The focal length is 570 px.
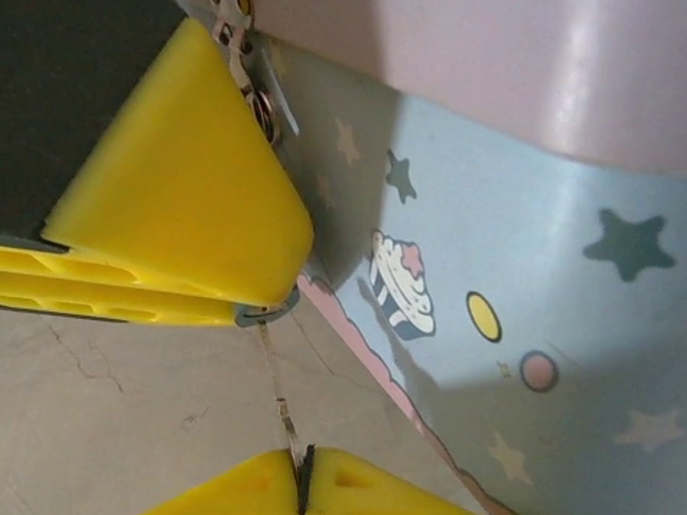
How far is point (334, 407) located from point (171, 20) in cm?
13.9

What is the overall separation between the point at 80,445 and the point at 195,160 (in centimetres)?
17.9

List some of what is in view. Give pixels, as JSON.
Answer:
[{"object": "key", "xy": [285, 406]}]

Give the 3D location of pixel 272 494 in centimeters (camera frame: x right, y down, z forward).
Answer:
(-1.0, 3.2, 7.5)

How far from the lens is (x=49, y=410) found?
22.4cm

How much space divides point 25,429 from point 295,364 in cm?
12.3

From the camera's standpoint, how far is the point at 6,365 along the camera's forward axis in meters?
0.247

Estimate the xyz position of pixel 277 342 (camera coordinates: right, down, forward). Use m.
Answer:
(-0.024, 0.031, 0.206)

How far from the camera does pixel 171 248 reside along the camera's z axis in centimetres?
7.5

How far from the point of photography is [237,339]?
212 millimetres

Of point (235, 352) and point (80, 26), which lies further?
point (235, 352)

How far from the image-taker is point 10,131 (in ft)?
0.214

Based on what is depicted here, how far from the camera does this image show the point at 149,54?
0.073 meters

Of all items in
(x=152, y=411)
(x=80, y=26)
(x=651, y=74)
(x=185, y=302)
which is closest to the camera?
(x=651, y=74)

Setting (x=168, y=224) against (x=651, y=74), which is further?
(x=168, y=224)

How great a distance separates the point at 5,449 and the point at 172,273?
202 millimetres

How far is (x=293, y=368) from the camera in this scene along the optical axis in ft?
0.649

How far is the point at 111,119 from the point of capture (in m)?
0.070
